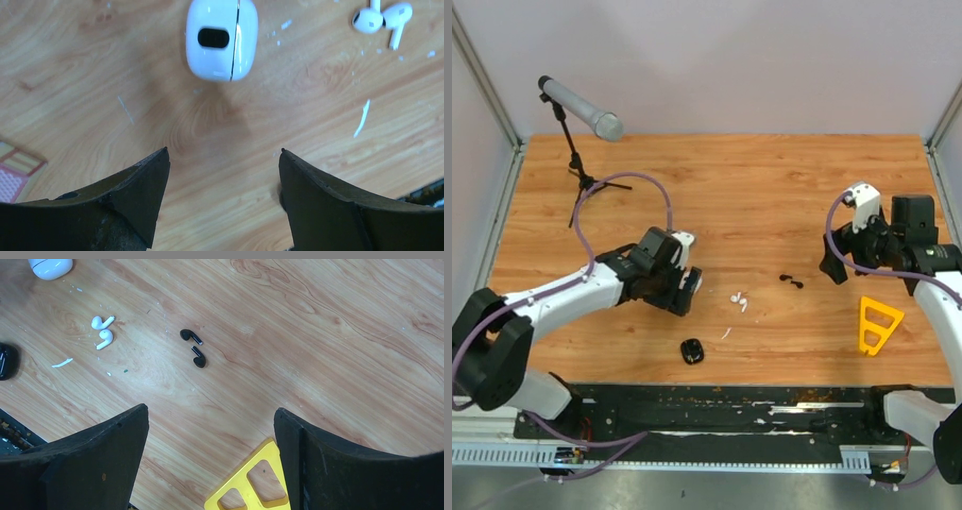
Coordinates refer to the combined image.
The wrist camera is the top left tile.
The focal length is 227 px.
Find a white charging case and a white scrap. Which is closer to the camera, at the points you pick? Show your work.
White charging case: pixel (222, 38), depth ≈ 13.5 cm
White scrap: pixel (363, 117), depth ≈ 19.6 cm
Compare the depths: 13.5 < 19.6
Closer: white charging case
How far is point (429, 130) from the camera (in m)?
0.209
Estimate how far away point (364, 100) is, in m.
0.189
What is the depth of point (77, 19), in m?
0.143
